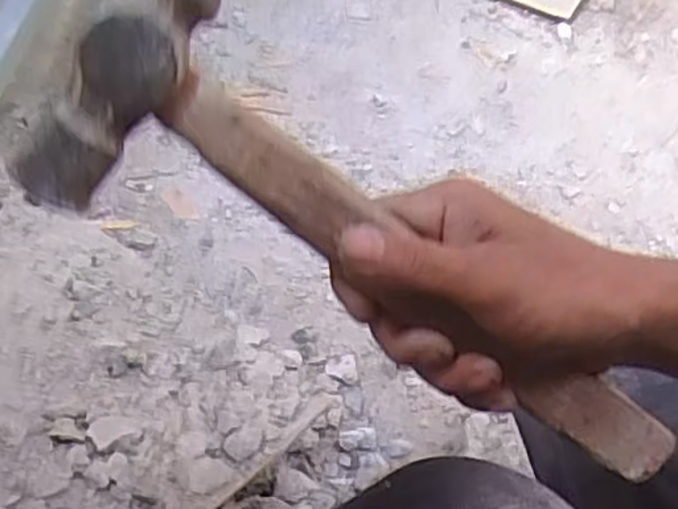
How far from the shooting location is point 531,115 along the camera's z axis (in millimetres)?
1109

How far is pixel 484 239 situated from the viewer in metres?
0.313

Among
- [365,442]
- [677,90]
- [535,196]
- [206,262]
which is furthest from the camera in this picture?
[677,90]

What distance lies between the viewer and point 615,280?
316 millimetres

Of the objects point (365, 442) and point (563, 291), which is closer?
point (563, 291)

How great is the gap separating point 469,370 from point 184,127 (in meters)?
0.147

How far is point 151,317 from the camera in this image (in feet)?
2.438

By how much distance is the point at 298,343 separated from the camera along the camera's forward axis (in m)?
0.850

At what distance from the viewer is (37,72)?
1104 mm

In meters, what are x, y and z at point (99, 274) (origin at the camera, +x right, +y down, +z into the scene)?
(-0.224, 0.019, 0.768)

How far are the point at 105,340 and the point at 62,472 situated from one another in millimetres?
147

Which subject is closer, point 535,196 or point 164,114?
point 164,114

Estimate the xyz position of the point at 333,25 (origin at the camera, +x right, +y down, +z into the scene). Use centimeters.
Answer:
(-0.7, -33.2, 121.3)

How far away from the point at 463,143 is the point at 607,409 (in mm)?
750

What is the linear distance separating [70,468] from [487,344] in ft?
1.271

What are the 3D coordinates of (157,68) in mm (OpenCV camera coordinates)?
(-65, -66, 297)

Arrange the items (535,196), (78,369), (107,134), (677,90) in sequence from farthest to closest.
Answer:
(677,90) → (535,196) → (78,369) → (107,134)

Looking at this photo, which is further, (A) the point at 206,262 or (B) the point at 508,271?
(A) the point at 206,262

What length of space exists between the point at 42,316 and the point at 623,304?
55.4cm

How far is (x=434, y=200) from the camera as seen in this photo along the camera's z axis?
32.8 centimetres

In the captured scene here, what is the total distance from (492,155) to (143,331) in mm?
535

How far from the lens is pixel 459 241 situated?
316 mm

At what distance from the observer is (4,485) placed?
57.7 cm
